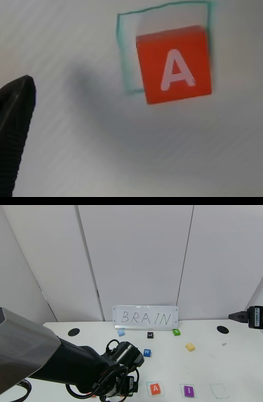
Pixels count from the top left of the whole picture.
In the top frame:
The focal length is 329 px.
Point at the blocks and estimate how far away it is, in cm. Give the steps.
Pixel: (174, 65)
Opposite edges: (141, 70), (208, 58)
Span in the image = sqrt((208 - 141)^2 + (70 - 58)^2) = 68 px
Actual span: about 2.9 cm
Depth = focal length * actual span / span in the image = 329 * 2.9 / 68 = 14.0 cm
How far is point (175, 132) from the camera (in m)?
0.169
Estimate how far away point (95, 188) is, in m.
0.182
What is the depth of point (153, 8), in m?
0.145
